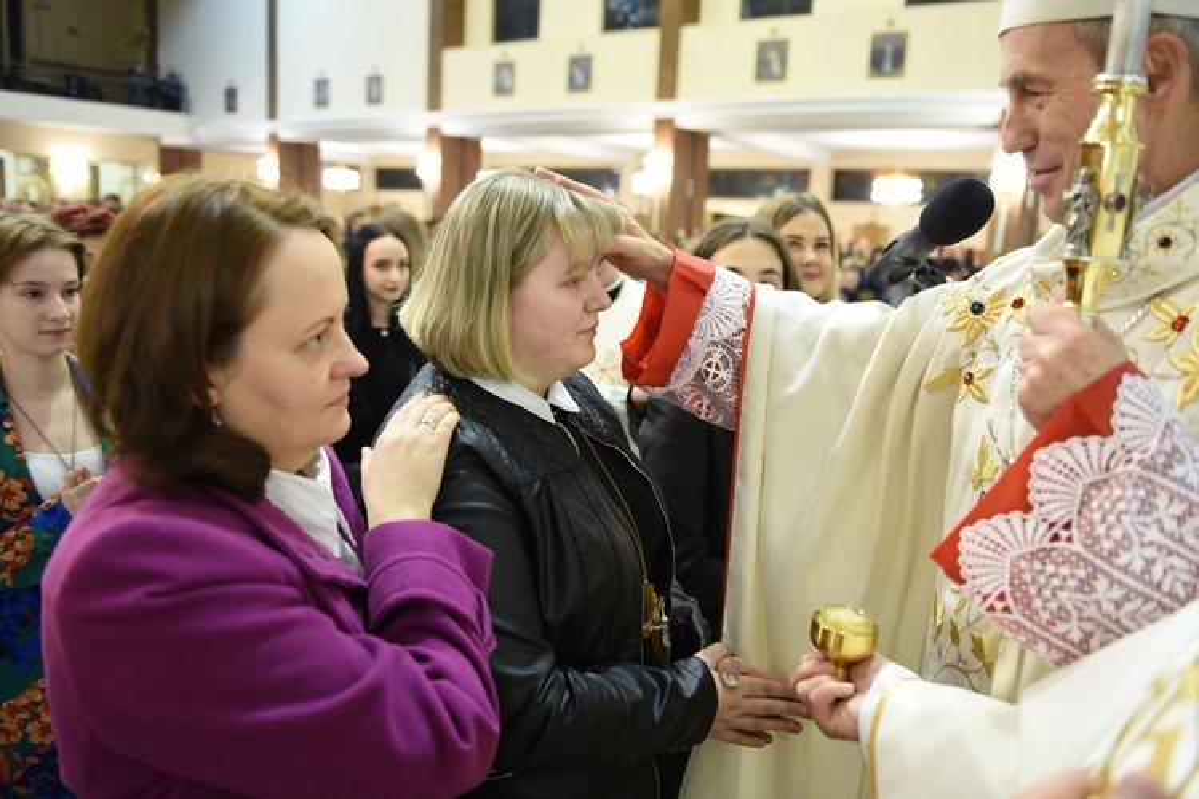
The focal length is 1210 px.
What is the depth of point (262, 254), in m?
0.970
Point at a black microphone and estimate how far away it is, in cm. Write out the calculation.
Position in the image: (934, 232)
Edges: (878, 286), (987, 186)
Size in pixels = √((987 − 878)² + (286 − 186)²) = 148 px
True size ≈ 16.5 cm
Distance = focal length × true size / size in pixels = 1210 × 16.5 / 148 = 134.9 cm
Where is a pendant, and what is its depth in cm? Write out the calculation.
Position in the image: (656, 624)
Edges: (648, 580), (664, 665)
Size in pixels = √((664 − 648)² + (665 − 580)²) = 86 px
True size ≈ 9.7 cm
Distance = focal length × true size / size in pixels = 1210 × 9.7 / 86 = 136.5 cm
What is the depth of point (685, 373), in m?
1.478
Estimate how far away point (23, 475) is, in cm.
168.2
